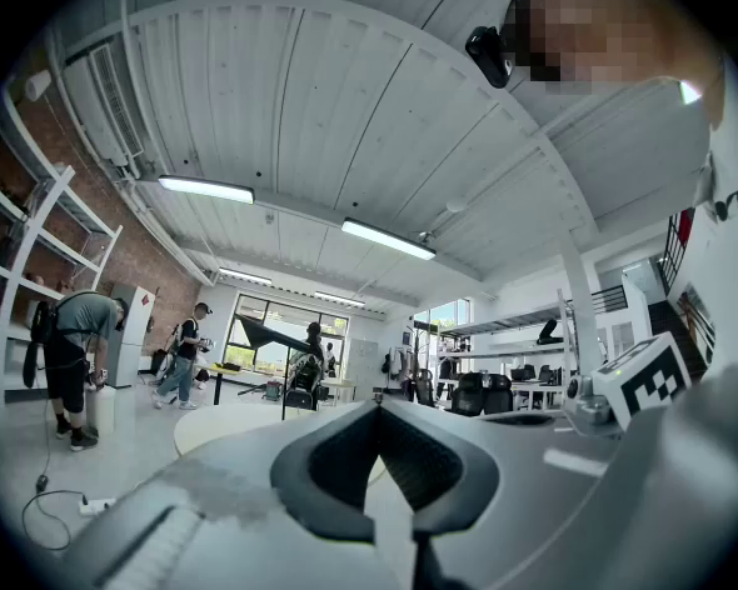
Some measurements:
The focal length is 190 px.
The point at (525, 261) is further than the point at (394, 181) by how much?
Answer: Around 0.53 metres
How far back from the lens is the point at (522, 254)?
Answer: Around 2.27 metres
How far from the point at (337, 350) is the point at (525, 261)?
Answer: Around 4.80 metres
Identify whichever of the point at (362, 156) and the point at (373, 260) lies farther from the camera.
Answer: The point at (373, 260)
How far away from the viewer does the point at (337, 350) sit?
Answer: Around 5.20 metres
